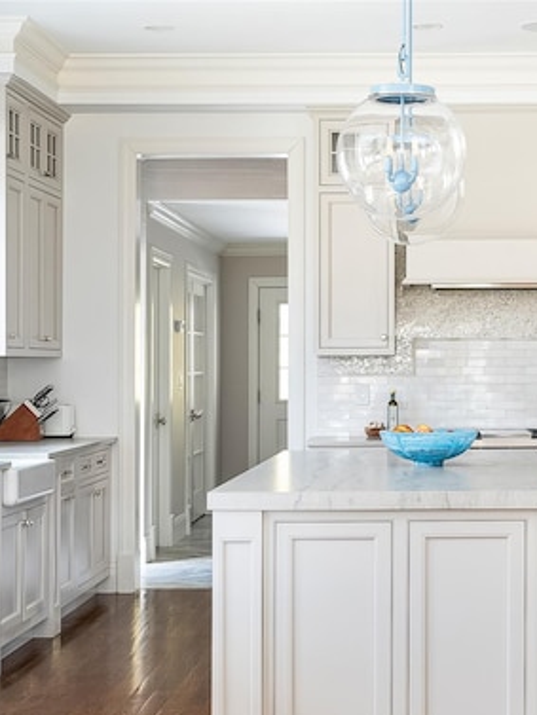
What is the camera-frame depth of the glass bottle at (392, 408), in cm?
662.7
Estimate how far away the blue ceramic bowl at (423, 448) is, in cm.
395.5
